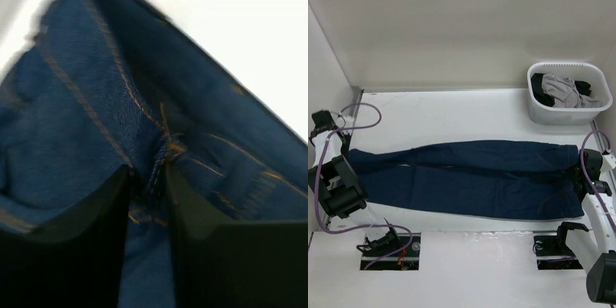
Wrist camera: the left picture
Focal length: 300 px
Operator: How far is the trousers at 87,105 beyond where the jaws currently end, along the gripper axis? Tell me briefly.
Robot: Approx. 0.079 m.
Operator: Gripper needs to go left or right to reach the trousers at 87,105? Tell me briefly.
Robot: Confirmed: left.
